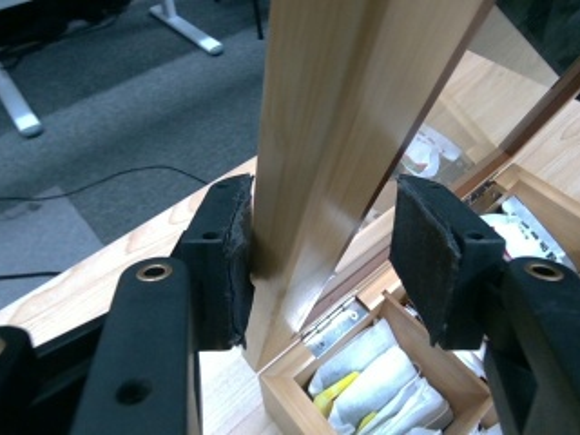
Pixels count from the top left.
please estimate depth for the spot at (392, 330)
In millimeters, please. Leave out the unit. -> 222
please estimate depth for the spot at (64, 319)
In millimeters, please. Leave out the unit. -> 282
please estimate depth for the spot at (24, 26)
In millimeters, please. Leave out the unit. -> 1684
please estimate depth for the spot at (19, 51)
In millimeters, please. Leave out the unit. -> 1670
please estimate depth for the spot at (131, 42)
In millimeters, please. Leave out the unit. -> 1737
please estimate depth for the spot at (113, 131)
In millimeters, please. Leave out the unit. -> 1389
